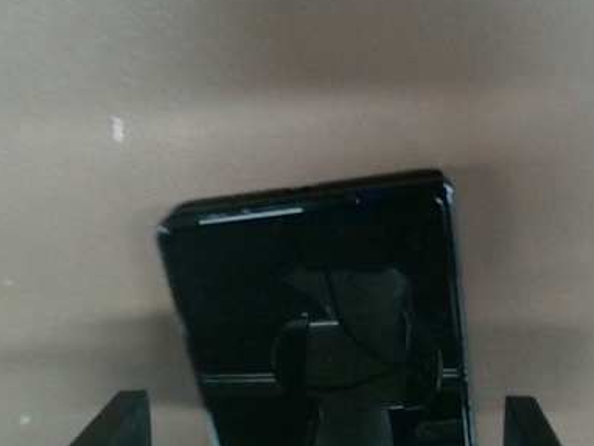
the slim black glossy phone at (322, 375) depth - 158 millimeters
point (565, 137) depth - 137 millimeters
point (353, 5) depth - 130 millimeters
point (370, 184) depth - 142 millimeters
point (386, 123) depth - 140 millimeters
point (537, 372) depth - 163 millimeters
